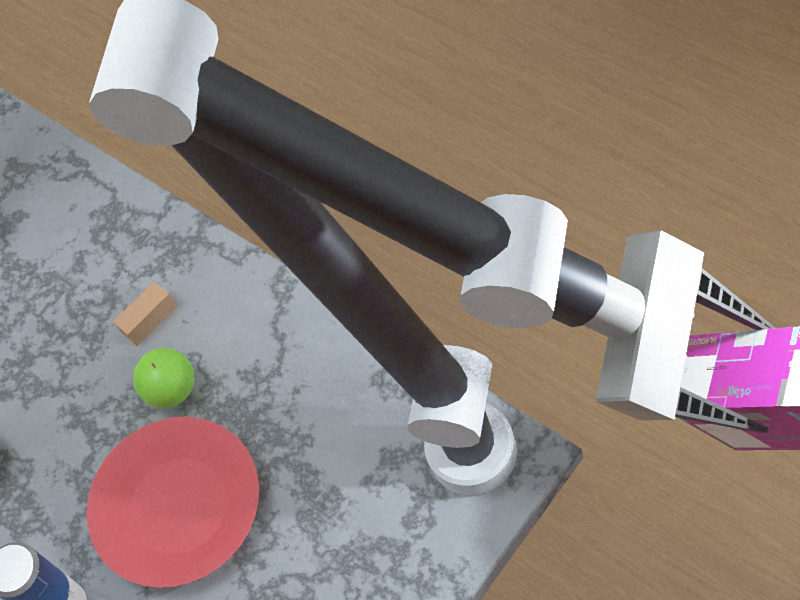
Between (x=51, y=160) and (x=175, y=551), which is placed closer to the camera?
(x=175, y=551)

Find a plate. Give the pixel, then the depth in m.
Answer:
(172,502), 1.600 m

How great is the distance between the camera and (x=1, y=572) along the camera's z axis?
57.38 inches

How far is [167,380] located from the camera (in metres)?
1.609

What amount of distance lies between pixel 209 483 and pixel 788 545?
1106mm

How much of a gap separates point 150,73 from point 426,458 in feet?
2.163

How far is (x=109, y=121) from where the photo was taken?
101.6cm

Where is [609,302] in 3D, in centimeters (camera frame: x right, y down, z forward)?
(15.3, 0.2, 115.1)

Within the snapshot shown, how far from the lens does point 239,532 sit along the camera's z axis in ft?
5.106

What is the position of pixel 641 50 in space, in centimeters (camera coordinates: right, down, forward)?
(43.2, -44.7, 281.6)

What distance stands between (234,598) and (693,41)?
1619 mm

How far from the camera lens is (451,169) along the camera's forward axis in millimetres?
2778

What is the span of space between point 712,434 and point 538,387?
1204mm

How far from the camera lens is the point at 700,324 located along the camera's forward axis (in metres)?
2.555

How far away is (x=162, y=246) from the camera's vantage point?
5.734 feet

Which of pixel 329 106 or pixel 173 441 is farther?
pixel 329 106

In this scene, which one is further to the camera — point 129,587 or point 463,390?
point 129,587

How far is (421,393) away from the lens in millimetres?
1375
